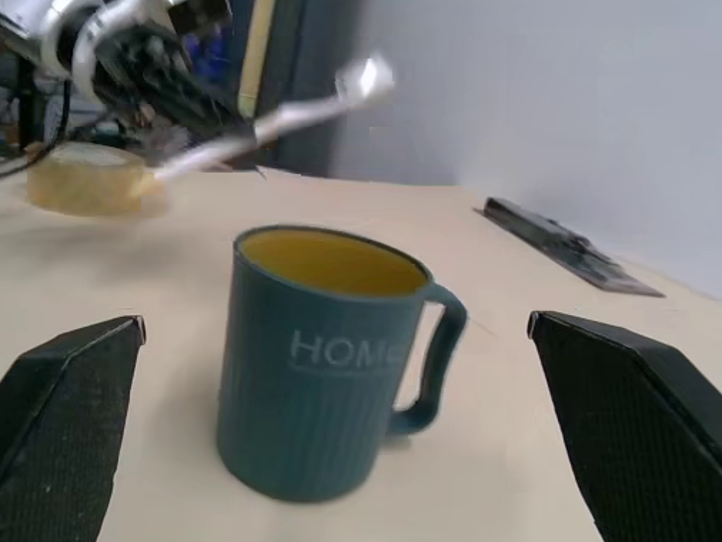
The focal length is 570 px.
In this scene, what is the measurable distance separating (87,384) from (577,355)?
0.07 metres

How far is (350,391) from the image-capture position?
201 mm

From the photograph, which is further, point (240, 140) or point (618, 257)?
point (618, 257)

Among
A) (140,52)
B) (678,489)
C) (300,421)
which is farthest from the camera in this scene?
(140,52)

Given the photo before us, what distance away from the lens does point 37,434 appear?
60 millimetres

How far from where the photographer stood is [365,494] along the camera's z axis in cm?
23.7

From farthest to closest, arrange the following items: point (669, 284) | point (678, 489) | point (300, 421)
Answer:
point (669, 284)
point (300, 421)
point (678, 489)

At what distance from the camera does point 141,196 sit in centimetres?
49.8

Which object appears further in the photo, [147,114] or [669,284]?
[669,284]

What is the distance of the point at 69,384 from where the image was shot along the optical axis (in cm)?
6.9

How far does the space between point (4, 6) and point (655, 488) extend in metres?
0.40

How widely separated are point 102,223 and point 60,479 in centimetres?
43.7

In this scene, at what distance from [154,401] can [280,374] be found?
0.09m

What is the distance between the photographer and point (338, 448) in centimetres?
21.2

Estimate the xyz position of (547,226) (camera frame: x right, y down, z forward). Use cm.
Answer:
(24.1, -5.8, 75.5)

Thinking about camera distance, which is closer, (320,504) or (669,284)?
(320,504)

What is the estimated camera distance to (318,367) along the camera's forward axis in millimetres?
194

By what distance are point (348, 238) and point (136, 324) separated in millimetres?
157

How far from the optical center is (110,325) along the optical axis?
0.09 m

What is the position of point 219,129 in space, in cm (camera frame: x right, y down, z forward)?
(-8.3, -8.3, 32.4)

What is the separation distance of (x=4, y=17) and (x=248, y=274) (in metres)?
0.27

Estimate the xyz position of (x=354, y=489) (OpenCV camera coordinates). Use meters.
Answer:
(-0.003, 0.093, 0.236)

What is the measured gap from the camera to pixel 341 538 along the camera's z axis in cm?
21.2
